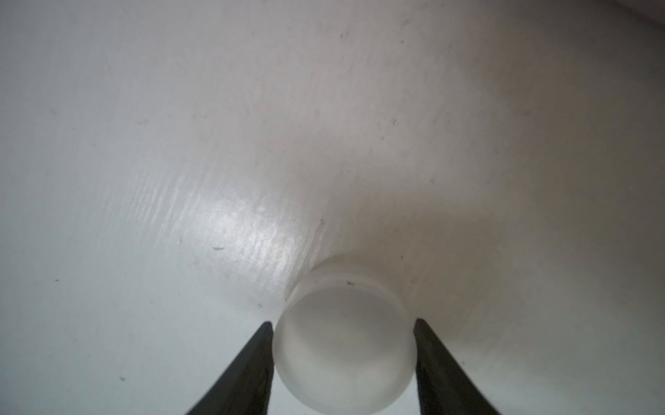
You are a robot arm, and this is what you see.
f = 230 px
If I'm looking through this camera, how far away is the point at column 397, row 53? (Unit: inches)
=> around 3.4 in
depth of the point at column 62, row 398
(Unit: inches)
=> around 4.8 in
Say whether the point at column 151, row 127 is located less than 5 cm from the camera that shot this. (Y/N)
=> N
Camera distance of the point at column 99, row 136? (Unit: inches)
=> around 3.7 in
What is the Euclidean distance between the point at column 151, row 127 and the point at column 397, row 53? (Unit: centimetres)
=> around 10.0 cm
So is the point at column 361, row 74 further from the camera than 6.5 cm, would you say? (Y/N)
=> Y
